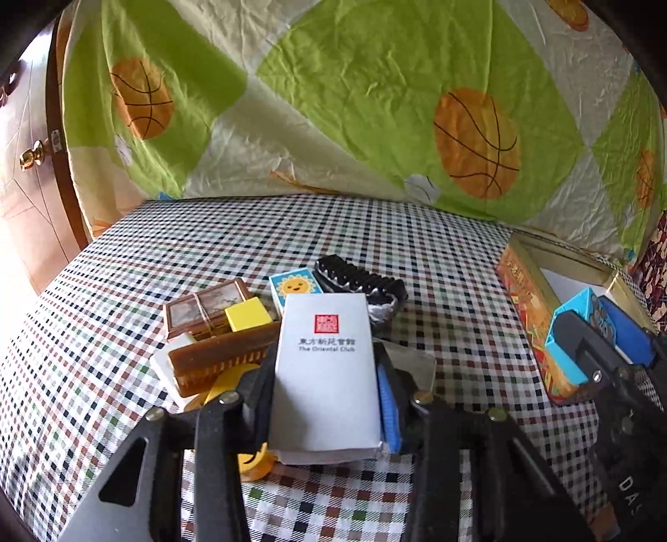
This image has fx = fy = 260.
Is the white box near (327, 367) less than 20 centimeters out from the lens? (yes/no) yes
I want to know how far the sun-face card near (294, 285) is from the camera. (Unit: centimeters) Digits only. 17.9
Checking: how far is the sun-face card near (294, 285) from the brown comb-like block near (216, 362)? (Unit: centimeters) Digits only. 8.1
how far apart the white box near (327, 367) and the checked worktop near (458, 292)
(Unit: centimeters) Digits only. 18.8
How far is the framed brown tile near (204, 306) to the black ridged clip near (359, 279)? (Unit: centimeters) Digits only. 11.7
